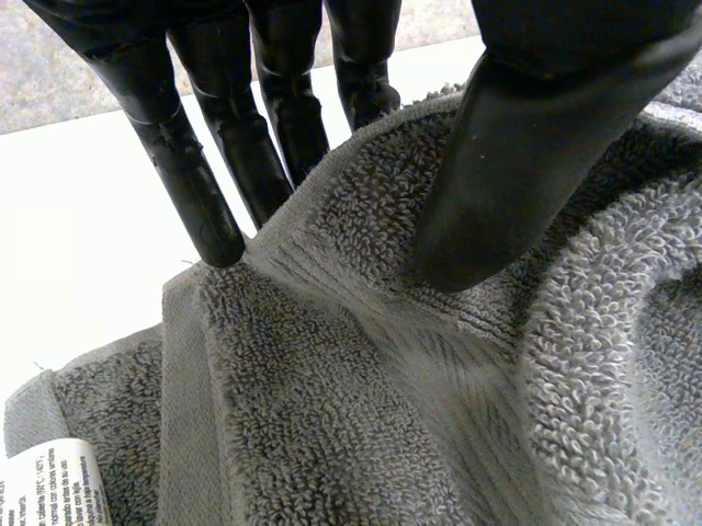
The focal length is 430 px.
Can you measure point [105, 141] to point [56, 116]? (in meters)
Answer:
That's roughly 0.14 meters.
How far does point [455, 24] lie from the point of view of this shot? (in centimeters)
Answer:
Its depth is about 74 centimeters.
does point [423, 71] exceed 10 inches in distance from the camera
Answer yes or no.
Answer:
yes
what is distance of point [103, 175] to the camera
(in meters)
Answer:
The camera is 0.38 meters from point [103, 175].
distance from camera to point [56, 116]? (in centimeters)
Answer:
Approximately 53 centimeters.
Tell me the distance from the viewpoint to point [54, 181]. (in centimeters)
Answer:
38 centimeters, roughly.
